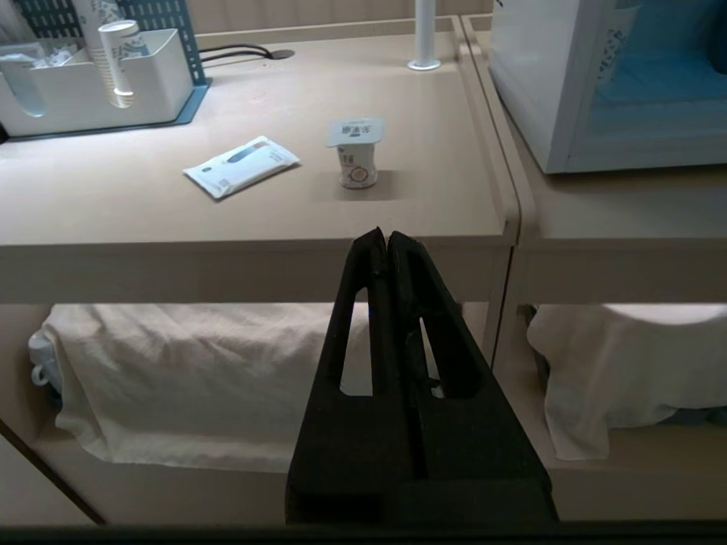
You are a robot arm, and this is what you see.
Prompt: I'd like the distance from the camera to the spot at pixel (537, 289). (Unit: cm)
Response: It's 55.2 centimeters away.

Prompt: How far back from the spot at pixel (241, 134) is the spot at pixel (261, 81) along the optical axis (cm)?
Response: The spot at pixel (261, 81) sits 15.8 centimeters further back.

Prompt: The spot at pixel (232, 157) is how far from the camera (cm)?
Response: About 64.9 centimeters from the camera.

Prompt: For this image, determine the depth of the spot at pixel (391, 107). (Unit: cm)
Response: Estimated at 74.1 centimeters.

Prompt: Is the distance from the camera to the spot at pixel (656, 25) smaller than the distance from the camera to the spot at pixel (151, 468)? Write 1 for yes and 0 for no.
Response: 1

